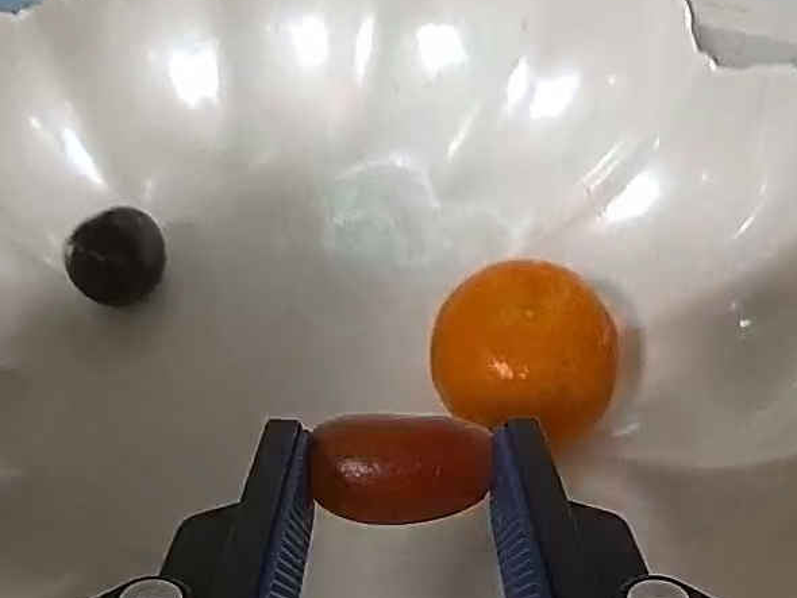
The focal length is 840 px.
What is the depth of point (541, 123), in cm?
24.3
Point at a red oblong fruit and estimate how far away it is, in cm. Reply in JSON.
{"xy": [400, 467], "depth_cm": 11.0}
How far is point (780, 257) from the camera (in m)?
0.181
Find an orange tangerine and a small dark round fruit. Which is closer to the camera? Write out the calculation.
Orange tangerine: at (524, 343), depth ≈ 17.9 cm
Small dark round fruit: at (114, 255), depth ≈ 21.6 cm
Compare the depths: 17.9 < 21.6
Closer: orange tangerine
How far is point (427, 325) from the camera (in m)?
0.220
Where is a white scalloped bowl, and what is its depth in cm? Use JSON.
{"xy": [739, 153], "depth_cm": 19.9}
